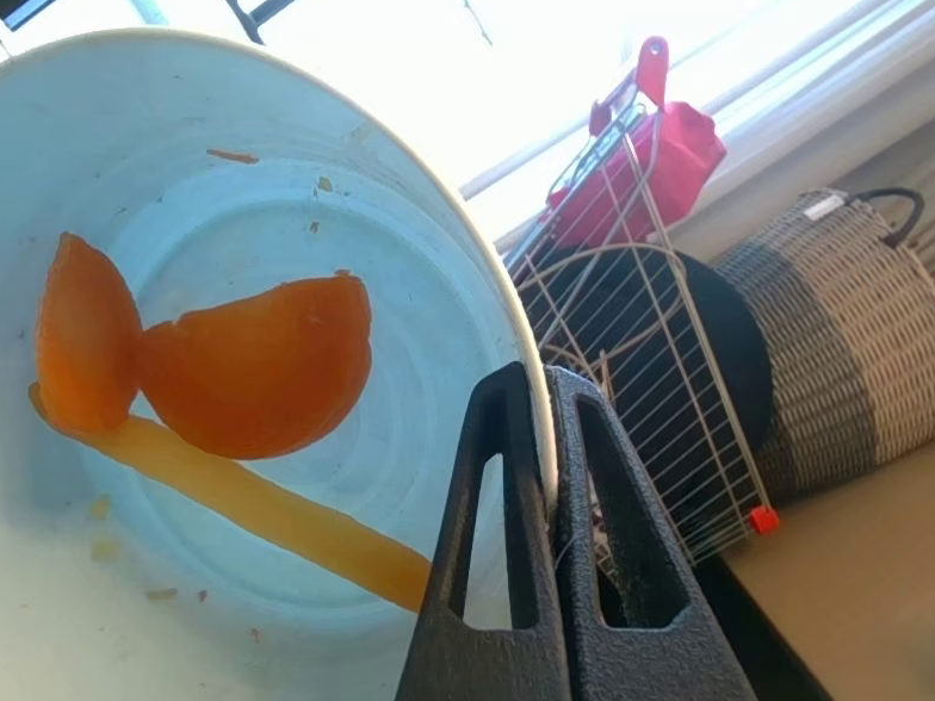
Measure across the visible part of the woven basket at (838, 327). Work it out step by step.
True size ≈ 37.8 cm
Edge pixels: (797, 201), (882, 463)
Apparent size = √((882 - 797)² + (463 - 201)²) = 275 px
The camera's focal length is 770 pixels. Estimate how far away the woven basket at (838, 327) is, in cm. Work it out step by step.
Depth = focal length · true size / apparent size = 770 · 37.8 / 275 = 105.8 cm
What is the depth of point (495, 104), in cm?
160.2
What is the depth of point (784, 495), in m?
1.051
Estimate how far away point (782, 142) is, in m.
1.064
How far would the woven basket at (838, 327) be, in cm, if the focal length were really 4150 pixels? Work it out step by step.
Depth = focal length · true size / apparent size = 4150 · 37.8 / 275 = 570.4 cm
